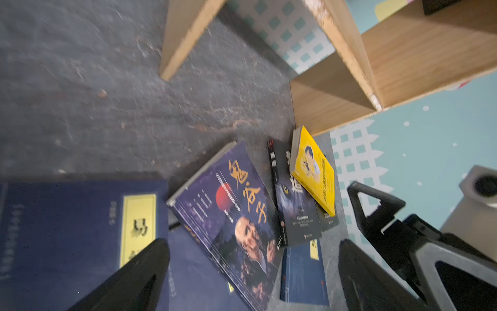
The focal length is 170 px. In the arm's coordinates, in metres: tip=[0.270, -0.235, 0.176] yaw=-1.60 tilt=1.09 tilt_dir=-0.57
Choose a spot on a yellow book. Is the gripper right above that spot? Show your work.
Yellow book: at (311, 170)
Going straight down, the gripper lands at: (149, 239)
Error right in the picture ~ 0.349 m
Error up in the picture ~ 0.142 m
Picture right, in the arm's axes = (cos(yaw), sin(yaw)) = (cos(-1.60), sin(-1.60)) = (-0.029, -1.000)
Picture up, in the arm's axes = (-sin(yaw), cos(yaw)) = (1.000, -0.029)
Move = error right * picture right + error up * picture up = 0.349 * (-0.029, -1.000) + 0.142 * (1.000, -0.029) = (0.132, -0.353) m
Target = tip + move = (0.270, -0.235) + (0.132, -0.353) = (0.402, -0.588) m
Distance to move = sqrt(0.132**2 + (-0.353)**2) = 0.377 m
Lined up (within 0.02 m)? 0.377 >= 0.02, so no
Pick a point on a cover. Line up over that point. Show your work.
Cover: at (301, 228)
Going straight down, the gripper lands at: (149, 239)
Error right in the picture ~ 0.286 m
Error up in the picture ~ 0.010 m
Picture right, in the arm's axes = (cos(yaw), sin(yaw)) = (cos(-1.60), sin(-1.60)) = (-0.029, -1.000)
Picture up, in the arm's axes = (-sin(yaw), cos(yaw)) = (1.000, -0.029)
Move = error right * picture right + error up * picture up = 0.286 * (-0.029, -1.000) + 0.010 * (1.000, -0.029) = (0.002, -0.286) m
Target = tip + move = (0.270, -0.235) + (0.002, -0.286) = (0.272, -0.521) m
Distance to move = sqrt(0.002**2 + (-0.286)**2) = 0.286 m
Already lined up (within 0.02 m)? 0.286 >= 0.02, so no
